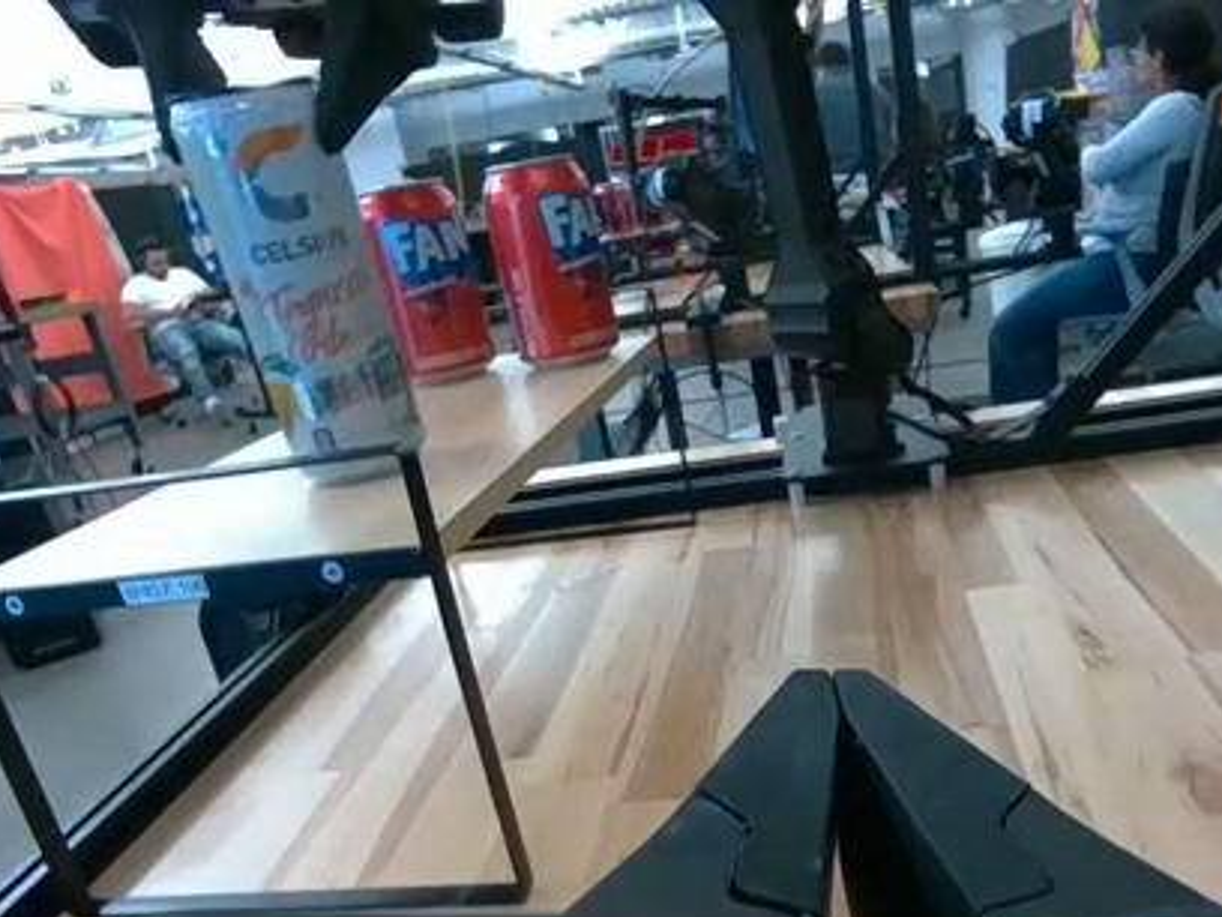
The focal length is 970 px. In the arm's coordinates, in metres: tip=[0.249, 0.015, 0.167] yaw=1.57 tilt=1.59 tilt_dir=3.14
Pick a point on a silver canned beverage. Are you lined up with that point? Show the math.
Silver canned beverage: at (274, 190)
Spot straight below the gripper: below the image
Gap right in the image: about -0.179 m
Gap up in the image: about 0.295 m
Image right, in the arm's axes = (cos(yaw), sin(yaw)) = (cos(1.57), sin(1.57)) = (0.001, 1.000)
Image up, in the arm's axes = (-sin(yaw), cos(yaw)) = (-1.000, 0.001)
Move = gap right * image right + gap up * image up = -0.179 * (0.001, 1.000) + 0.295 * (-1.000, 0.001) = (-0.295, -0.179) m
Target = tip + move = (0.249, 0.015) + (-0.295, -0.179) = (-0.046, -0.164) m
Distance to move = sqrt((-0.295)^2 + (-0.179)^2) = 0.345 m
Lined up (within 0.02 m)? 0.345 >= 0.02, so no
